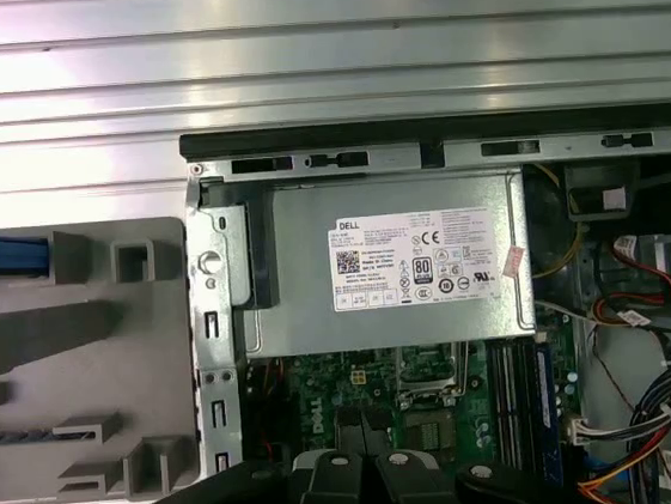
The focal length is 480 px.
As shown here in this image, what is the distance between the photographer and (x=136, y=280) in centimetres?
35.1

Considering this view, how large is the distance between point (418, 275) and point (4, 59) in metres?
0.381

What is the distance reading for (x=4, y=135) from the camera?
37.3 cm

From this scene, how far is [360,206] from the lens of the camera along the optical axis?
0.723 ft

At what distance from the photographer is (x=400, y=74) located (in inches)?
15.15

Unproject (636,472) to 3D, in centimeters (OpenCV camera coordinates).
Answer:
(20.5, 15.0, 32.3)

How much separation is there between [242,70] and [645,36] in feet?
1.103

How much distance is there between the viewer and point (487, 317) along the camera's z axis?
22.1cm

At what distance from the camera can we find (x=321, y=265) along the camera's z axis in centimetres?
21.9

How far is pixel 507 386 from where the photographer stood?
35.6cm

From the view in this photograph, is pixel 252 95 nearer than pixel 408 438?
No

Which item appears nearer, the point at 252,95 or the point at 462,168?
the point at 462,168

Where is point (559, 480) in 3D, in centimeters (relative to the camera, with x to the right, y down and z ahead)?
(16.0, 16.4, 34.0)

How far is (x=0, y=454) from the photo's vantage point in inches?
14.06

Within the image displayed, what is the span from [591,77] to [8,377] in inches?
20.57

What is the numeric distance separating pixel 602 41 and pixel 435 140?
0.281m

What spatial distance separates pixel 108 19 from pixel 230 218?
0.922ft

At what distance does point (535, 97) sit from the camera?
0.388 meters

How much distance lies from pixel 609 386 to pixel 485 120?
0.280m

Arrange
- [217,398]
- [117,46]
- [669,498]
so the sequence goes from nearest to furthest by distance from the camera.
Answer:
[217,398] → [669,498] → [117,46]

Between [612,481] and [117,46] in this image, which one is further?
[117,46]

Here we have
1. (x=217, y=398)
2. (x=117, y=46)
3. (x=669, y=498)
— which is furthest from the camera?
(x=117, y=46)

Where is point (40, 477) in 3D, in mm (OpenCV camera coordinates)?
(-226, 172, 359)
